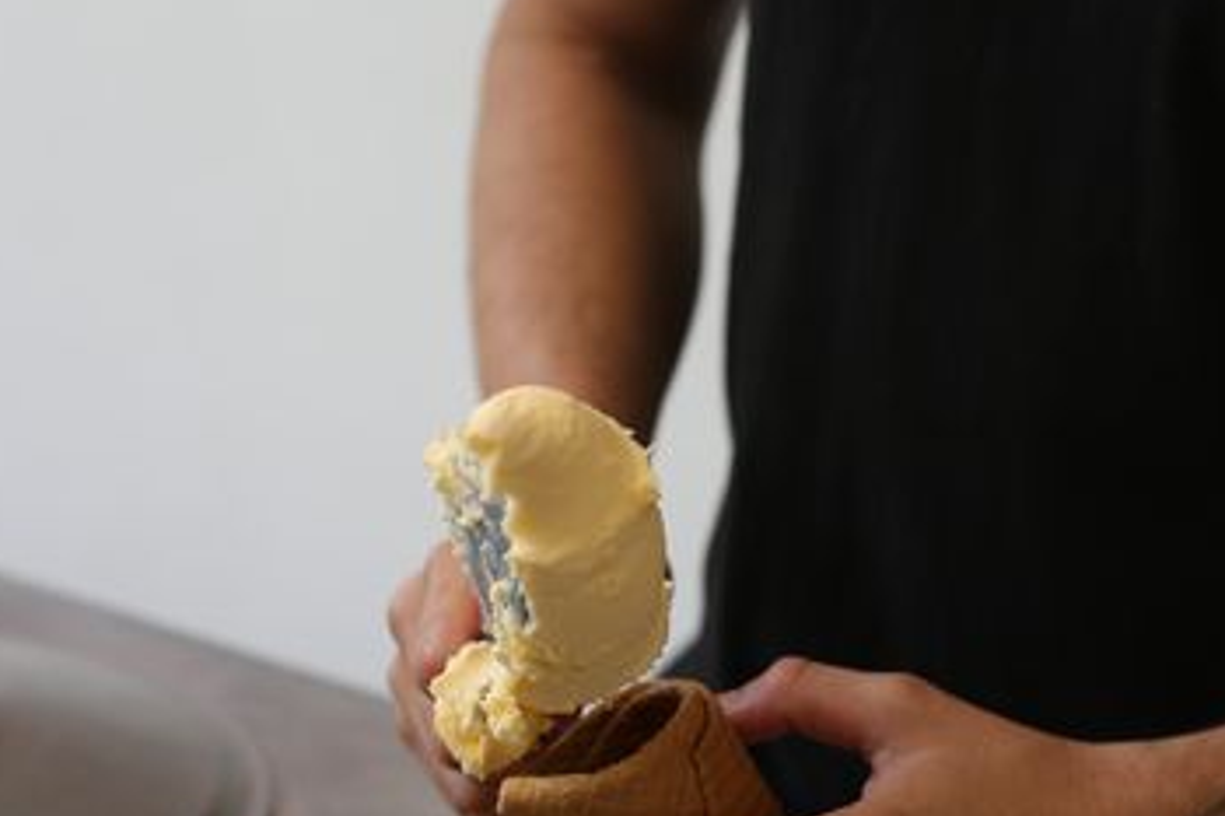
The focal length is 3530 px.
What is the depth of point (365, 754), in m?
1.448
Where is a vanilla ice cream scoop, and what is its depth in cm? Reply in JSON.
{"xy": [547, 569], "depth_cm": 105.6}
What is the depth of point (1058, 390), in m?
1.369
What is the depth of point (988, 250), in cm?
138.1
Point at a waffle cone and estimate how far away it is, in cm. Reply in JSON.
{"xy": [642, 779], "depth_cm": 109.3}
